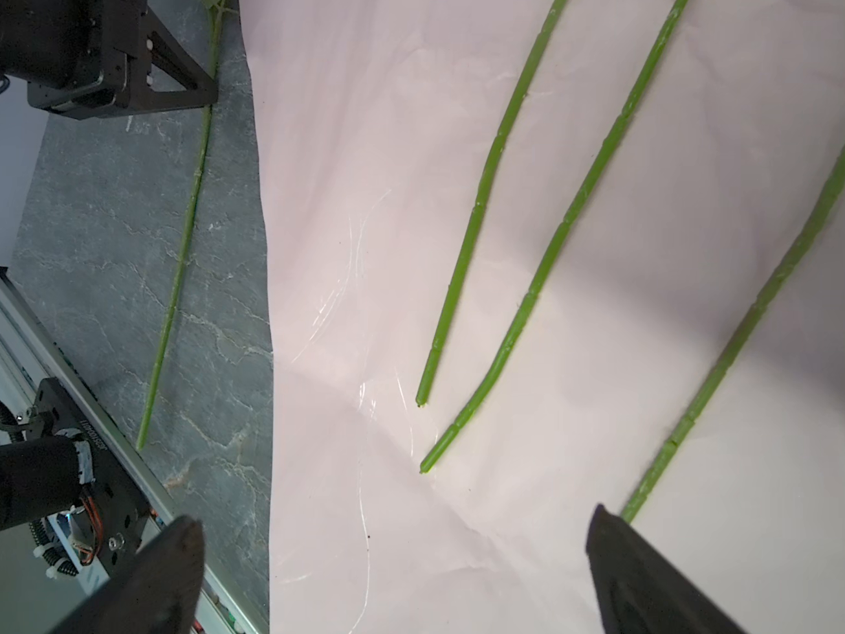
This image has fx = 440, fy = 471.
sideways move to the wrapping paper at (826,509) = 158 millimetres right
fingertip plane to the wrapping paper at (826,509) = 44 millimetres
